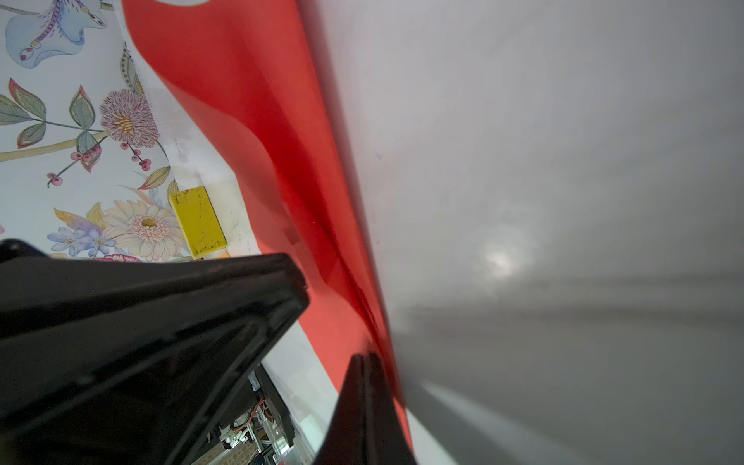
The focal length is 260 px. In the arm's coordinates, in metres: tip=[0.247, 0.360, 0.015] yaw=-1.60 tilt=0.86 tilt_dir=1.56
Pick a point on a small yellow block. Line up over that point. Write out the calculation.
Small yellow block: at (197, 221)
Going straight down, the gripper lands at: (371, 358)
Offset right in the picture ≈ -0.223 m
Offset up in the picture ≈ -0.028 m (as if seen from straight overhead; perspective puts the point's pixel above the landing spot)
Picture right, in the arm's axes = (cos(yaw), sin(yaw)) = (cos(-1.60), sin(-1.60)) = (-0.029, -1.000)
Picture up, in the arm's axes = (-sin(yaw), cos(yaw)) = (1.000, -0.029)
Move = offset right * picture right + offset up * picture up = -0.223 * (-0.029, -1.000) + (-0.028) * (1.000, -0.029) = (-0.022, 0.224) m
Goal = tip + move = (0.247, 0.360) + (-0.022, 0.224) = (0.225, 0.584) m
Distance to move = sqrt((-0.022)^2 + 0.224^2) = 0.225 m
Lined up already (within 0.02 m)? 0.225 >= 0.02, so no
